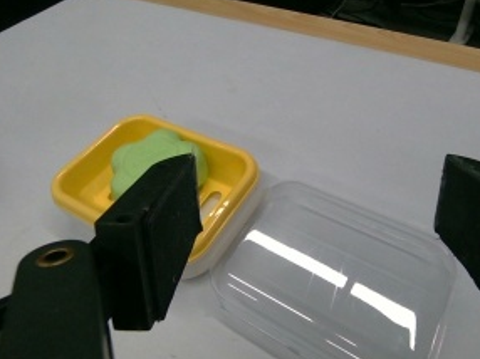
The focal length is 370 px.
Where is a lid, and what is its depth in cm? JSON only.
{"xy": [333, 279], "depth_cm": 22.6}
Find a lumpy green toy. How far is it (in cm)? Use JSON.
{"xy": [161, 145], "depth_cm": 25.1}
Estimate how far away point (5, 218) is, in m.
0.28
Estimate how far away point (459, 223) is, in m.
0.09
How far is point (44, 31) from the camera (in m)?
0.48
